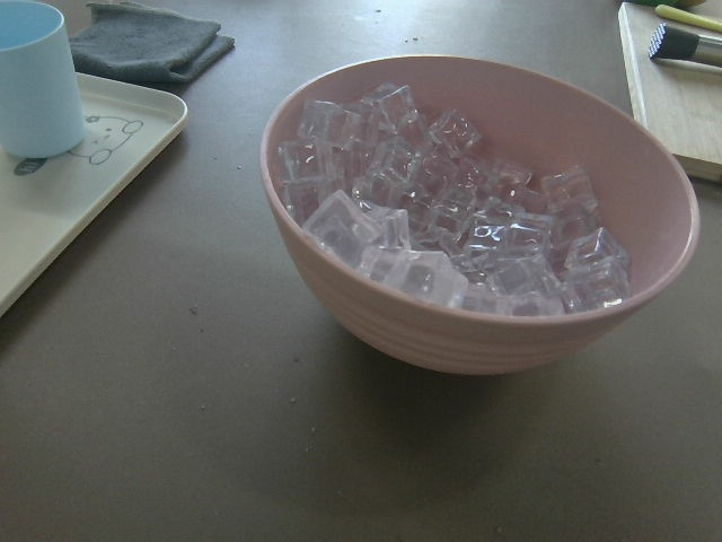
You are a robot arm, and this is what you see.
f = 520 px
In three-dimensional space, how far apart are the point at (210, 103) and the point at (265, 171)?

25.6cm.

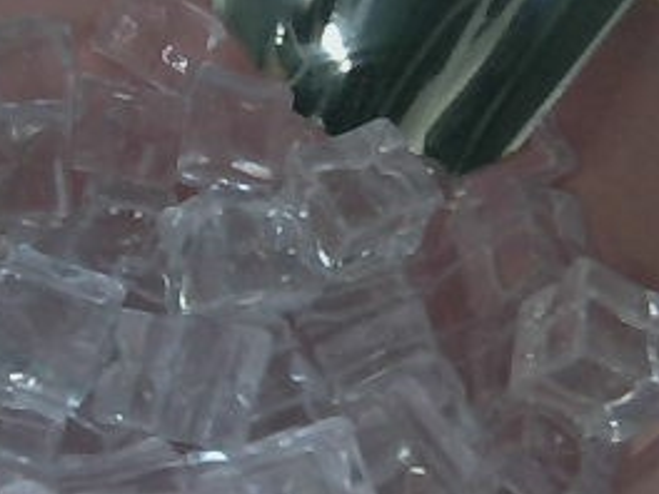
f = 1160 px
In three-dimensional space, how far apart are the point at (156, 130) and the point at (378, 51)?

5.6cm.

